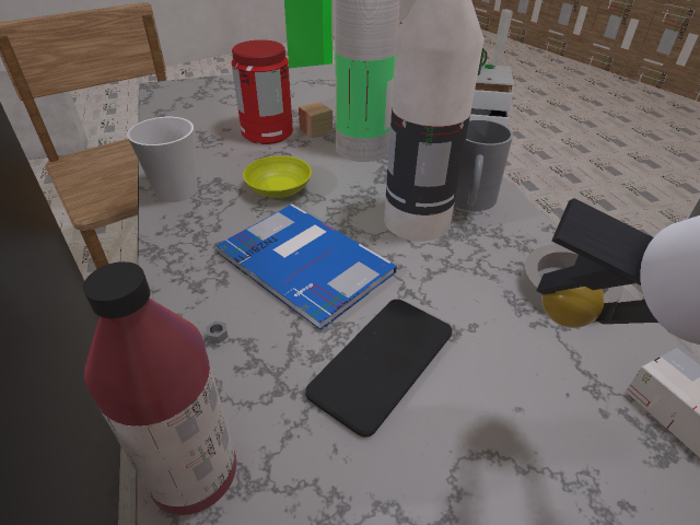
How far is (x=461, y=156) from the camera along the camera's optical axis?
56.4cm

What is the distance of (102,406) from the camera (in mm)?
279

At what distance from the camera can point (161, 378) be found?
0.27 meters

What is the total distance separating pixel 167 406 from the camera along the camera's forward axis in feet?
0.92

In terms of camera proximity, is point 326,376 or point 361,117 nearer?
point 326,376

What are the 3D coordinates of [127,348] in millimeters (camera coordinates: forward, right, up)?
(263, -120, -46)

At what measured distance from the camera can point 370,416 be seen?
421mm

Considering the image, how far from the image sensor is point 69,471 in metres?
0.93

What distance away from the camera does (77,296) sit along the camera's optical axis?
118.3 centimetres

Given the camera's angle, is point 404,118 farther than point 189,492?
Yes

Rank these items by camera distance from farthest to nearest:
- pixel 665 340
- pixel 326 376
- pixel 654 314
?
pixel 665 340
pixel 326 376
pixel 654 314

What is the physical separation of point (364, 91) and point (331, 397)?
44.8cm

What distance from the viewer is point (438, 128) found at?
0.52 meters

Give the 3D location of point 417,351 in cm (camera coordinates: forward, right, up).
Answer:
(47.5, 6.5, -8.7)

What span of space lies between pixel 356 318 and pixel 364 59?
1.206 feet

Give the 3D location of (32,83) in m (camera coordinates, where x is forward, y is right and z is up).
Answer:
(1.373, -0.892, 0.502)

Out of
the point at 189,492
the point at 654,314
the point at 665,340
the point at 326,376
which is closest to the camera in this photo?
the point at 654,314

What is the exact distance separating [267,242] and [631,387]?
41.1 cm

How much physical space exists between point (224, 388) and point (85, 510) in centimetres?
76.0

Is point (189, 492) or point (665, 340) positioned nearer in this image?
point (189, 492)

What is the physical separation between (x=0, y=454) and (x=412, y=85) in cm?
75.2

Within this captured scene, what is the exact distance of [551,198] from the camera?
2.21 metres

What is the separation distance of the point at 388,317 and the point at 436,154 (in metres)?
0.19
